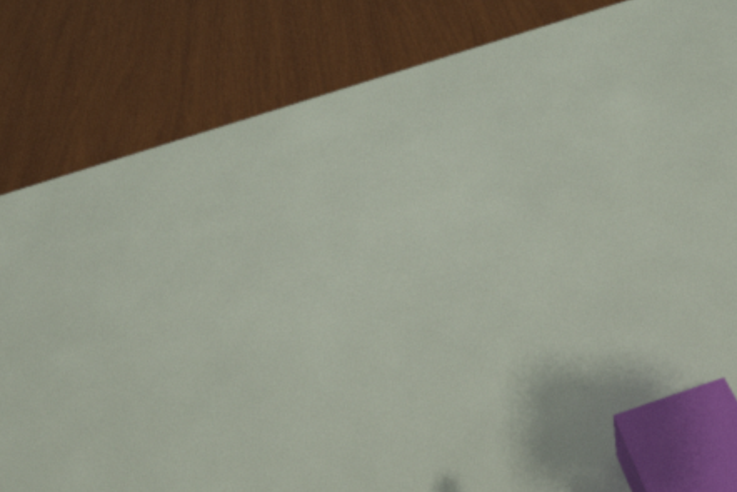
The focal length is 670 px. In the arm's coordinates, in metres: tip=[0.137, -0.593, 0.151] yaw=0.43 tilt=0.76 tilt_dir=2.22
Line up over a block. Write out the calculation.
Block: pixel (697, 466)
Spot straight below the gripper: below the picture
Gap right in the picture ~ 0.057 m
Gap up in the picture ~ 0.029 m
Picture right, in the arm's axes = (cos(yaw), sin(yaw)) = (cos(0.43), sin(0.43)) = (0.909, 0.417)
Picture up, in the arm's axes = (-sin(yaw), cos(yaw)) = (-0.417, 0.909)
Move = gap right * picture right + gap up * picture up = 0.057 * (0.909, 0.417) + 0.029 * (-0.417, 0.909) = (0.040, 0.050) m
Goal = tip + move = (0.137, -0.593) + (0.040, 0.050) = (0.177, -0.543) m
Length of the move = sqrt(0.040**2 + 0.050**2) = 0.064 m
Lined up already (within 0.02 m)? 0.064 >= 0.02, so no
